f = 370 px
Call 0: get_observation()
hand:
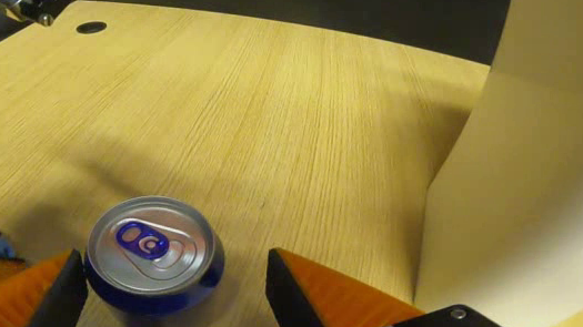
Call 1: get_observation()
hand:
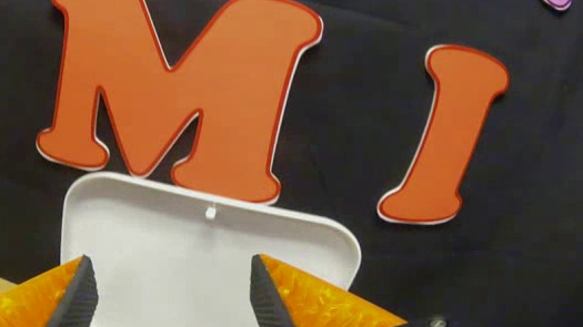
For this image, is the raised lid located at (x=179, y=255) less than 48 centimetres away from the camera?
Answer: Yes
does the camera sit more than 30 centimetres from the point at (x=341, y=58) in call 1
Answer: Yes
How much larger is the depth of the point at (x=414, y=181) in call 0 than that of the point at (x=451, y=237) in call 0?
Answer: 11.3 centimetres
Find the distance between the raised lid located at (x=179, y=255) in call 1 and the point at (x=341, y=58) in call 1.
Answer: 31.9 centimetres
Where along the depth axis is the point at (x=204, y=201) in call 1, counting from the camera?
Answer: 18.7 centimetres
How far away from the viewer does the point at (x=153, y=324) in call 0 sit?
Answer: 20.4 centimetres
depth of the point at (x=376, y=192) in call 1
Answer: 47.7 centimetres
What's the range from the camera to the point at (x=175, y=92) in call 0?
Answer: 40.1 centimetres
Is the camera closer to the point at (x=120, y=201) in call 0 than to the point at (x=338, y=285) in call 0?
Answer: No
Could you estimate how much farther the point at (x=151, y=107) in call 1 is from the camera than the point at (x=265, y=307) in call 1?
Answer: 27.9 centimetres
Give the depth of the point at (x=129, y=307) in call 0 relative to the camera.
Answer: 12.6 centimetres
